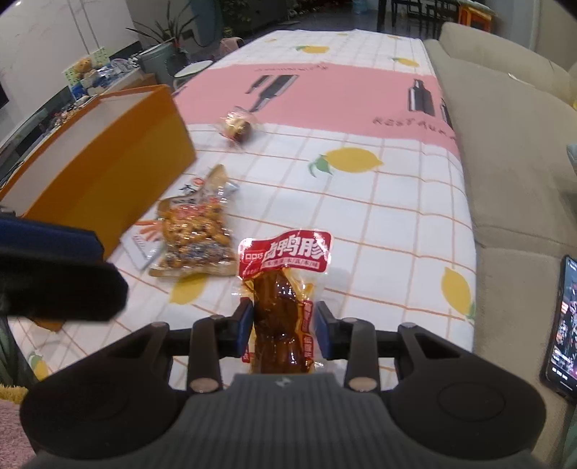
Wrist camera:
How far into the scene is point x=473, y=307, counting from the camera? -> The z-distance from the camera to point x=473, y=307 is 176 mm.
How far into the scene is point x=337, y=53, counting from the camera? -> The z-distance from the camera to point x=337, y=53 is 537 mm.
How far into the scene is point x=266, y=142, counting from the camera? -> The z-distance from the camera to point x=266, y=142 is 331 mm.
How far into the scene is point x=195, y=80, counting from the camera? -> The z-distance from the camera to point x=195, y=80 is 551 mm.
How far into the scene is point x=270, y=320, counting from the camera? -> The z-distance from the camera to point x=270, y=320 is 134 mm.
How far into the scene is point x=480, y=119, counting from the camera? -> The z-distance from the camera to point x=480, y=119 is 322 mm.
